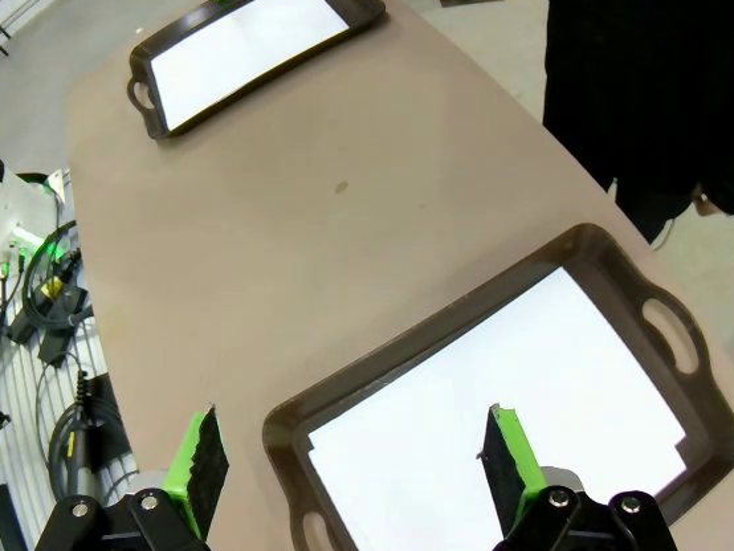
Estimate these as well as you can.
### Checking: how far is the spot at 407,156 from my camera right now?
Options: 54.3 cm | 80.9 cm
54.3 cm

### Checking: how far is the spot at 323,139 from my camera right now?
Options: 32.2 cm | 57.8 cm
57.8 cm

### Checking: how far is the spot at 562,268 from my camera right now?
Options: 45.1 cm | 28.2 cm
45.1 cm

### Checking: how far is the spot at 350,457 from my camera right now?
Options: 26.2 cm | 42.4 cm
42.4 cm

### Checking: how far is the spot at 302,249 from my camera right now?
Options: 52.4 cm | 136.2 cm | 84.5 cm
52.4 cm

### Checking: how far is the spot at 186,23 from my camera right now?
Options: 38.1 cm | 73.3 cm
73.3 cm

